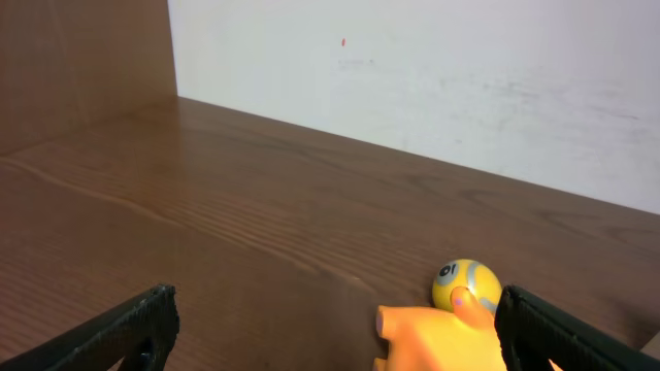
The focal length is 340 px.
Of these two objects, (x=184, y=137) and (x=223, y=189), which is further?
(x=184, y=137)

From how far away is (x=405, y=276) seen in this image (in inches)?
13.69

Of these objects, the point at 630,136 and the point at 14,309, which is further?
the point at 630,136

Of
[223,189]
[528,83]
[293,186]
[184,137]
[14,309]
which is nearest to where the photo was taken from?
[14,309]

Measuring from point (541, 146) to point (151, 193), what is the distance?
1.905ft

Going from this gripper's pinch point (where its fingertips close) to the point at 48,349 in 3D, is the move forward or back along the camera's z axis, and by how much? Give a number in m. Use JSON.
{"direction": "back", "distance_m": 0.035}

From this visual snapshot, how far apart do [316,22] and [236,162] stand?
0.892 ft

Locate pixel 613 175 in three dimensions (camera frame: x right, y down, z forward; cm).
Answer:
(44.2, -1.6, 52.2)

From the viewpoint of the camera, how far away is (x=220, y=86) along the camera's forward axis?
26.53 inches

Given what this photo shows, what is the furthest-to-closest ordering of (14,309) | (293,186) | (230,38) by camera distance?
(230,38)
(293,186)
(14,309)

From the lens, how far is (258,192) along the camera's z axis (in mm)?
445

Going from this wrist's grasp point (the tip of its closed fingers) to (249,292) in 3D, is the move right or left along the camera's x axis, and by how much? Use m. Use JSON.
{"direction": "left", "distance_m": 0.076}

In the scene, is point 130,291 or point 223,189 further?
point 223,189

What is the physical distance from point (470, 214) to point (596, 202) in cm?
25.2

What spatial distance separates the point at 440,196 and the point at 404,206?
0.237ft

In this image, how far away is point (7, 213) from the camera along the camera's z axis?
352 mm

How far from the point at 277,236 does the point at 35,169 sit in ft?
1.100

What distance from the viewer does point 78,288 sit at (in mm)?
285

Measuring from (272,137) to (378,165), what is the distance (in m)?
0.195

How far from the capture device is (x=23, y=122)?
1.508 ft

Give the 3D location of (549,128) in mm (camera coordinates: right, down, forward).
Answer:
(339, -91, 521)

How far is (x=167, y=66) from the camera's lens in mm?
669

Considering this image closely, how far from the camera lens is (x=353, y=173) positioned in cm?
52.1

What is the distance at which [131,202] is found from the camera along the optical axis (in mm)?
395

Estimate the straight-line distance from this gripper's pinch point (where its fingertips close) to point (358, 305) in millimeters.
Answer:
227

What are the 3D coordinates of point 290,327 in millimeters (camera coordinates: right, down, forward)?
(-36, 118, 280)

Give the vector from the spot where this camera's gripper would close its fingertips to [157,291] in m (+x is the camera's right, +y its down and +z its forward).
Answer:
(-0.046, -0.006, -0.007)
